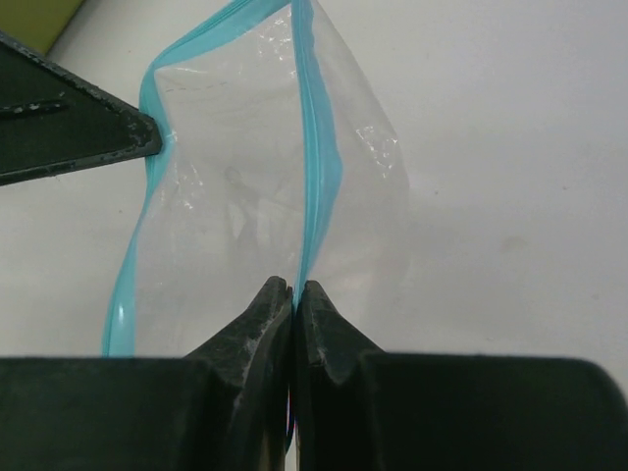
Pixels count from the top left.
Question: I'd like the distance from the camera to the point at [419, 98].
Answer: 39.1 centimeters.

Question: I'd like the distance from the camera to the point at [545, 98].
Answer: 37.5 centimeters.

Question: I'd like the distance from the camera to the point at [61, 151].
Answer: 15.5 centimeters.

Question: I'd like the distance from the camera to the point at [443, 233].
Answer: 36.5 centimeters.

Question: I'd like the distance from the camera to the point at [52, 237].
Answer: 41.9 centimeters.

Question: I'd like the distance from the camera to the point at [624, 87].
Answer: 36.7 centimeters.

